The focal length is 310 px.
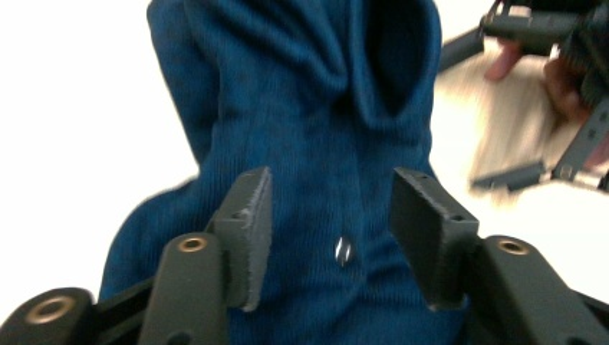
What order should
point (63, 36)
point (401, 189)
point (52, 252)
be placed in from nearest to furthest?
point (401, 189) < point (52, 252) < point (63, 36)

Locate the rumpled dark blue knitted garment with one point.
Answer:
[309,130]

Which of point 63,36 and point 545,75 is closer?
point 63,36

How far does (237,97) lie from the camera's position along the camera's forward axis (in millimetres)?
160

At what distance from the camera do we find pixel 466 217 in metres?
0.073

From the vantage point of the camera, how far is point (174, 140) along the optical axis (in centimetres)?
19.1

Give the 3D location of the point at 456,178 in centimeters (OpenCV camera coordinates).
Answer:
(10.5, 0.4, 21.6)

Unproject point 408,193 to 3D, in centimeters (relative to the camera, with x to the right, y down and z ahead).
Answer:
(3.0, 0.6, 9.1)

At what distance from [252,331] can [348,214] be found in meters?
0.078

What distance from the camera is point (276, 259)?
0.163m

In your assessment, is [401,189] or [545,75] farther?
[545,75]

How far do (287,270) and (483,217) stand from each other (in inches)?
5.47

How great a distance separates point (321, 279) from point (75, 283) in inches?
4.98

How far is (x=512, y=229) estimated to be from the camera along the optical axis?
0.209 meters

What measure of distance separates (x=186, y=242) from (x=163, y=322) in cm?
2.2

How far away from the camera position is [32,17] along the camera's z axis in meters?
0.200

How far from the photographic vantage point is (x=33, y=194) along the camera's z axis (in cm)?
16.9

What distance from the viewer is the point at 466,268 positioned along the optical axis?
74 mm
